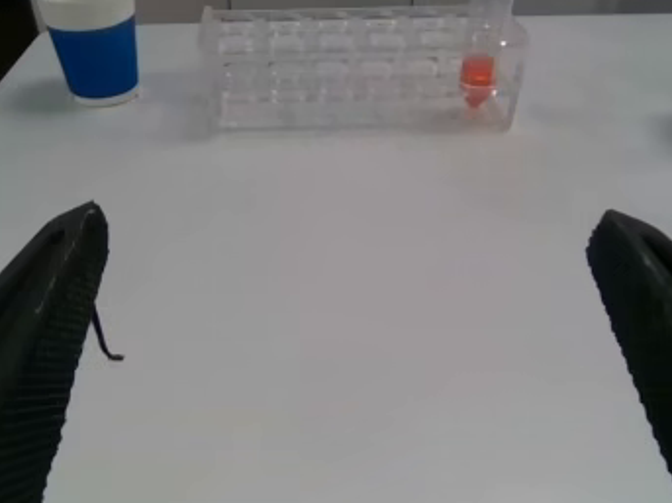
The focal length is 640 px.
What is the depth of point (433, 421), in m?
0.289
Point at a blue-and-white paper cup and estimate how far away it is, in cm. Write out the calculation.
Pixel: (89, 20)
Opposite edges: (51, 40), (134, 37)
Apparent size = √((134 − 51)² + (40 − 37)²) = 83 px
Real size ≈ 6.3 cm
Depth = focal length × real size / apparent size = 640 × 6.3 / 83 = 48.6 cm
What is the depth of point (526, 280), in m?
0.358
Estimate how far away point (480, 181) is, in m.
0.435
